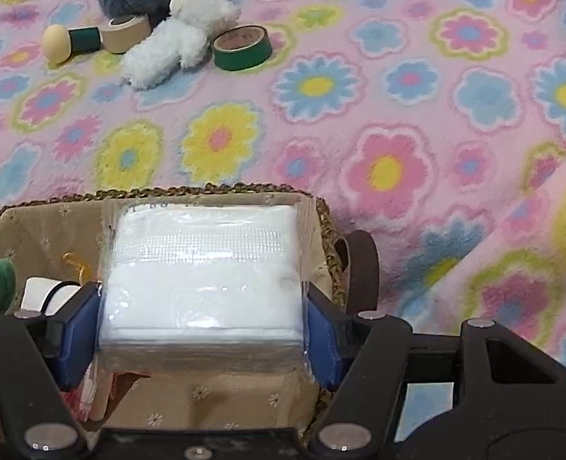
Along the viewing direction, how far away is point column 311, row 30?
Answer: It's roughly 0.411 m from the lens.
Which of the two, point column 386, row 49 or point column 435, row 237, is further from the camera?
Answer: Point column 386, row 49, it's more distant.
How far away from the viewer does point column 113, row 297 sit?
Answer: The depth is 0.122 m.
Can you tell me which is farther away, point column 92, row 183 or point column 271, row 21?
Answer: Point column 271, row 21.
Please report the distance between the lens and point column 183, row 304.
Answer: Point column 183, row 304 sits about 0.123 m away.
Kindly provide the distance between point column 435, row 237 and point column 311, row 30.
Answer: 0.226 m
